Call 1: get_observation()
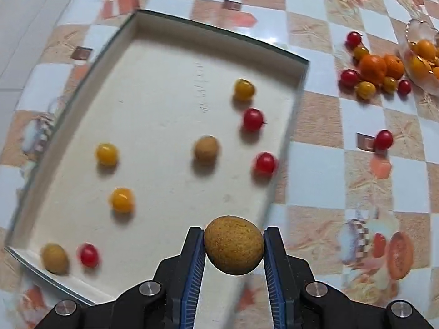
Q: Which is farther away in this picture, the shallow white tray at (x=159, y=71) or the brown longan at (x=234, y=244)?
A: The shallow white tray
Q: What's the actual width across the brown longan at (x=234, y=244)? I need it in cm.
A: Approx. 2.4 cm
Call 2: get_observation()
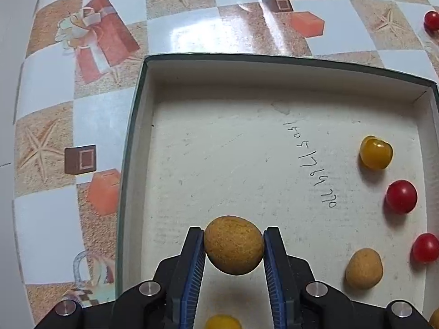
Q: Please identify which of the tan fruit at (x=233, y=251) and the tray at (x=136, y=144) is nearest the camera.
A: The tan fruit
